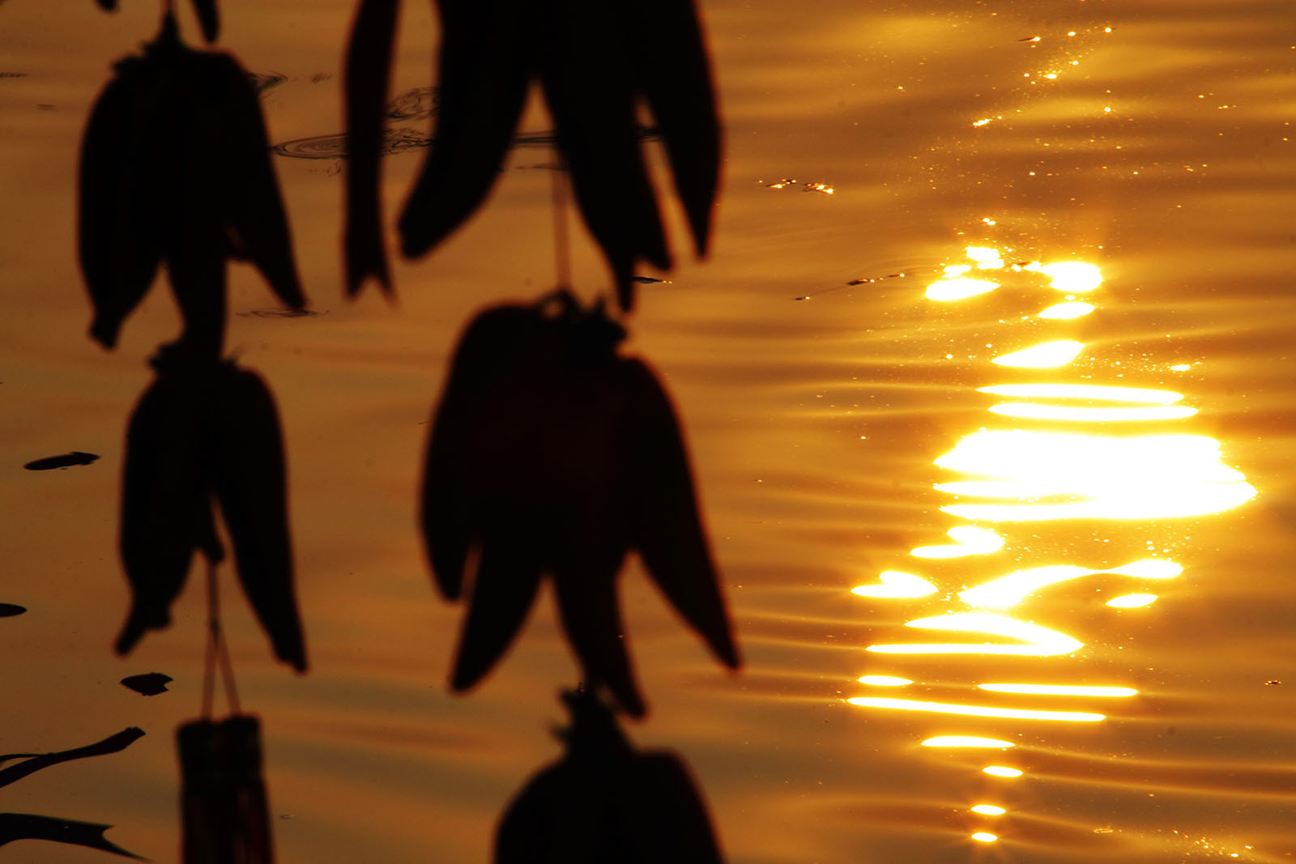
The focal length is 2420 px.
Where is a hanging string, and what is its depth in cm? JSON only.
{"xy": [217, 653], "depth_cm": 73.0}
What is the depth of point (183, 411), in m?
0.70
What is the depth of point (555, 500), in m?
0.66
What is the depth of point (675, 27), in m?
0.67
